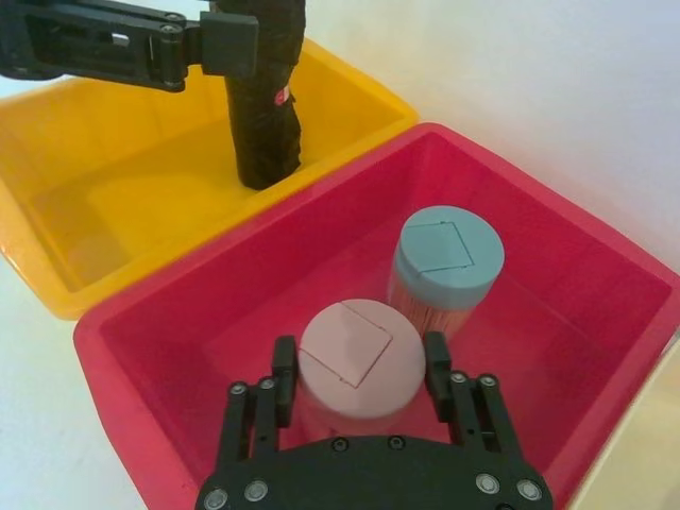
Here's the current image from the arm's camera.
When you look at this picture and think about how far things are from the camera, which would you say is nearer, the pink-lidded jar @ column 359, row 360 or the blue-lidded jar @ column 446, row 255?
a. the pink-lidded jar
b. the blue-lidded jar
a
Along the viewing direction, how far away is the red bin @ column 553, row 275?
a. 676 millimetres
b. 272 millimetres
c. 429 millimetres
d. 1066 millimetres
b
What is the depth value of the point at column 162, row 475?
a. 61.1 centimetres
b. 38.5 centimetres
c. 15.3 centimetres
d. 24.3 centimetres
c
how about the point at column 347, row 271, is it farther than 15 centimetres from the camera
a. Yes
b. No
a
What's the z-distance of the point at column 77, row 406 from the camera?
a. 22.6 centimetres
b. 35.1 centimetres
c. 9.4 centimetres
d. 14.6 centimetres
a
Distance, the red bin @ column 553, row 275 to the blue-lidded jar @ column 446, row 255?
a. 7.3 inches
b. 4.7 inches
b
